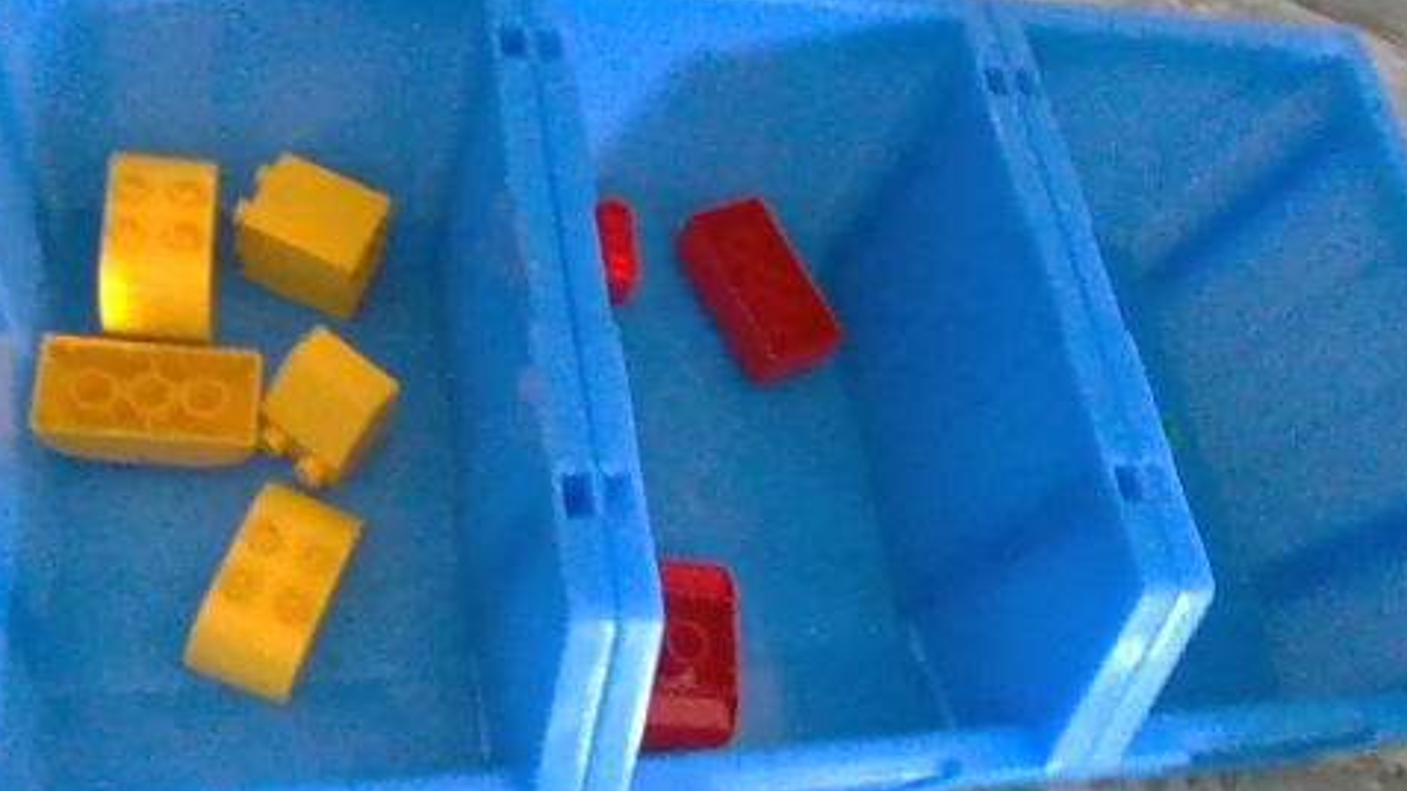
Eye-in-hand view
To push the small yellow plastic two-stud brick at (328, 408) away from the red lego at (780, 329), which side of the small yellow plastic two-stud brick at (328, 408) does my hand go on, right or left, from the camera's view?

right

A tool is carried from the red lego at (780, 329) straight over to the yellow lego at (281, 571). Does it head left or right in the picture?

left

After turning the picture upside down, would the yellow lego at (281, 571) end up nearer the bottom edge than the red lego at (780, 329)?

no

